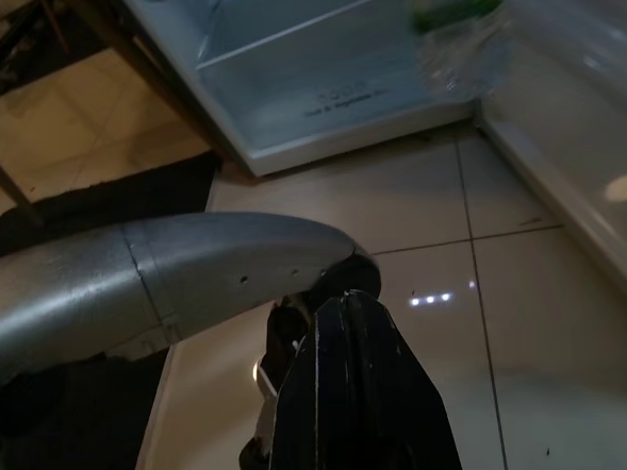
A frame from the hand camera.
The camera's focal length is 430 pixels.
the point at <553, 171> vs the point at <182, 241> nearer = point at <182, 241>
the point at <160, 30> depth estimate (cm) = 73.0
3D distance between the point at <553, 171> and the point at <256, 279> (cm) = 49.5
camera depth of the point at <151, 392> (cm) = 80.2
